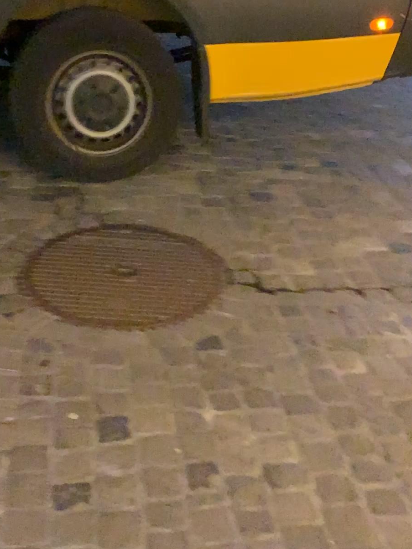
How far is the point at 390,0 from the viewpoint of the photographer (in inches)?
122

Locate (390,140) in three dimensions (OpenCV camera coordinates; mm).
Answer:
(966, -701, 3818)

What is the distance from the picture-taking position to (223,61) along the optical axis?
3.10 metres

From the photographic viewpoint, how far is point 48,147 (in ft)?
10.5

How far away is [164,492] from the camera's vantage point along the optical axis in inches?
64.9

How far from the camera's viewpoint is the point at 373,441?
6.06ft

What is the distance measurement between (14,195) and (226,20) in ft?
3.76

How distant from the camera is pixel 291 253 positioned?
2.74 metres

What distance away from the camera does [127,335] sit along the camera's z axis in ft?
7.25

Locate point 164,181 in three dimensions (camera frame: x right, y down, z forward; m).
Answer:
(-0.18, -0.41, 3.21)

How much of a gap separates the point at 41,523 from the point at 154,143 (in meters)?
1.97

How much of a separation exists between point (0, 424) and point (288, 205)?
66.2 inches

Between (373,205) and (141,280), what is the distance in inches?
46.6

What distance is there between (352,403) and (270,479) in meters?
0.38

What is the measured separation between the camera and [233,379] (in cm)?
204

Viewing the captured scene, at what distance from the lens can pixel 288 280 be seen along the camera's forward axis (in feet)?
8.41

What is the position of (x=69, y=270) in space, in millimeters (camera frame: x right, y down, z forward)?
(-479, -14, 2530)
